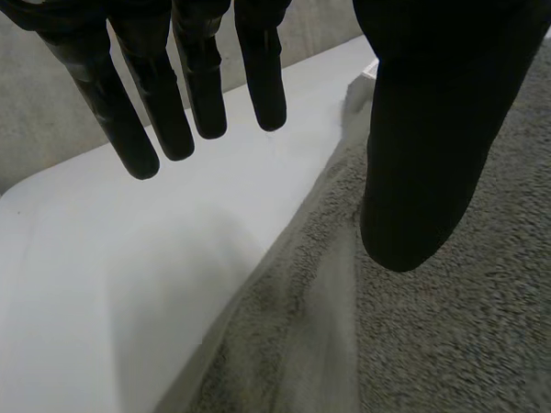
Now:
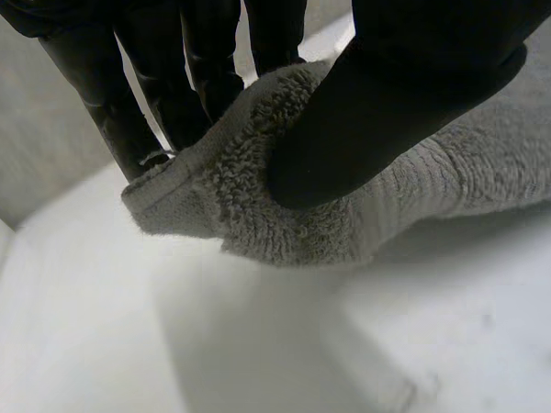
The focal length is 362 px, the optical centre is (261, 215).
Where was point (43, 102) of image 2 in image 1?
[53, 66]
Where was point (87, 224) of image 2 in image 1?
[84, 200]
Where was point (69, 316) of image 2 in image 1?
[58, 294]
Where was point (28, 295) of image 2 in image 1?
[13, 266]
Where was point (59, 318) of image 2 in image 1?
[47, 295]
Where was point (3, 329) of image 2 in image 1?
out of view
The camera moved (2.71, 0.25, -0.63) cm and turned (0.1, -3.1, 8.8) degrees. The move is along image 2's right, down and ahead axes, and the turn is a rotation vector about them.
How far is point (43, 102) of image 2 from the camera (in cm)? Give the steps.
Match in image 1: (53, 66)
Lens distortion: small
Without the rotation = (53, 66) rotated by (-0.1, 3.1, -8.8) degrees = (59, 102)
Shift in x = 59 - 43 = 16 px
Pixels from centre = 59 - 261 = -202 px
Depth = (focal length * move right - pixels from centre * move ahead) / shift = (362 * 2.71 - (-202) * (-0.63)) / 16 = (981.02 - 127.26) / 16 = 853.76 / 16 = 53.4 cm
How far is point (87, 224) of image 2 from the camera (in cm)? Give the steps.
Match in image 1: (84, 200)
Lens distortion: small
Without the rotation = (84, 200) rotated by (-0.1, 3.1, -8.8) degrees = (107, 226)
Shift in x = 107 - 87 = 20 px
Pixels from centre = 107 - 261 = -154 px
Depth = (focal length * move right - pixels from centre * move ahead) / shift = (362 * 2.71 - (-154) * (-0.63)) / 20 = (981.02 - 97.02) / 20 = 884 / 20 = 44.2 cm
